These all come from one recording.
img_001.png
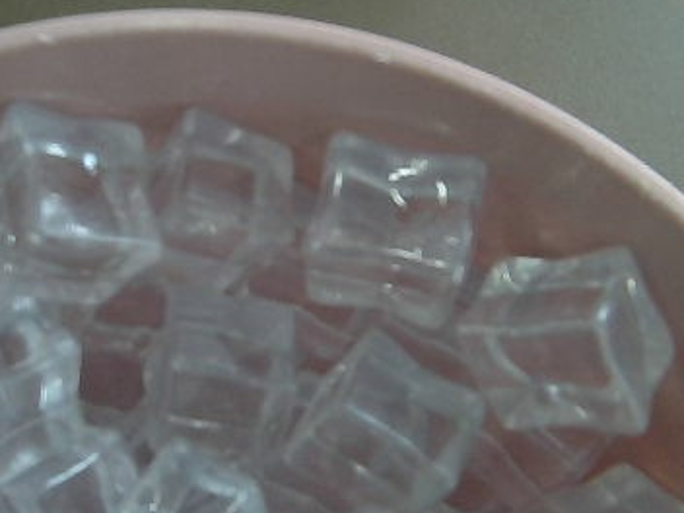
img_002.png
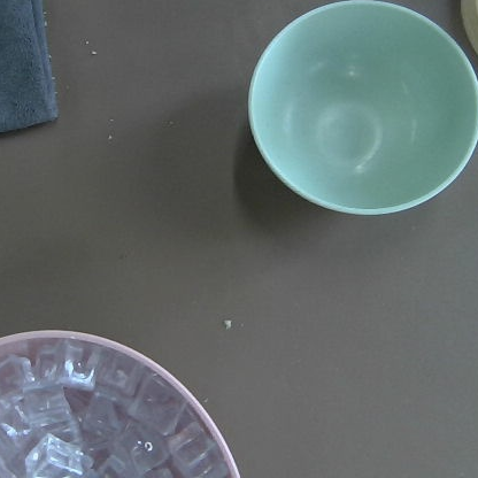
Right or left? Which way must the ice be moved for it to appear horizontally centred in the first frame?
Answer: Left
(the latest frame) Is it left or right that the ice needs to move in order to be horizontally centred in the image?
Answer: Right
